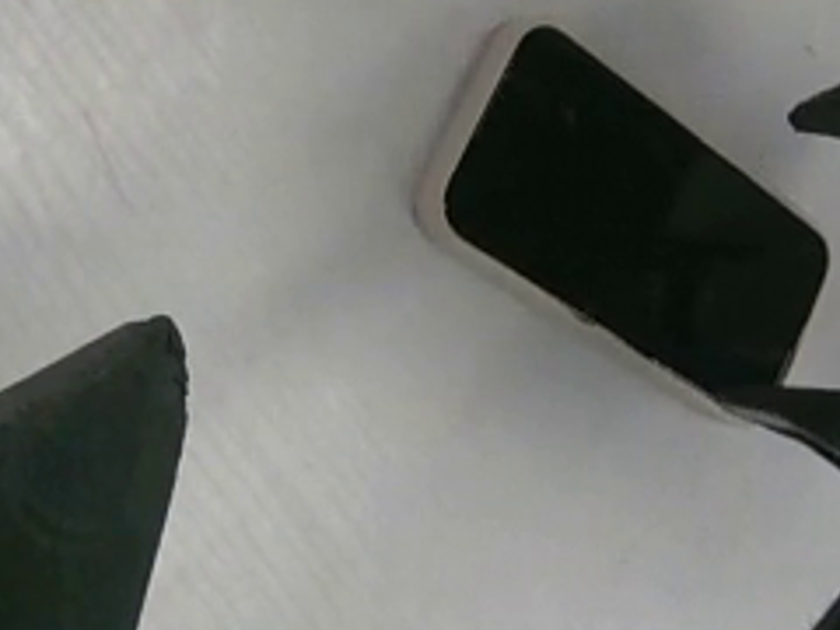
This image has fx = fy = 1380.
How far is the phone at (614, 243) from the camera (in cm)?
44.9
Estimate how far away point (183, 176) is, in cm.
34.8
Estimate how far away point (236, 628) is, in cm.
35.6
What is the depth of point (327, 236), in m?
0.371
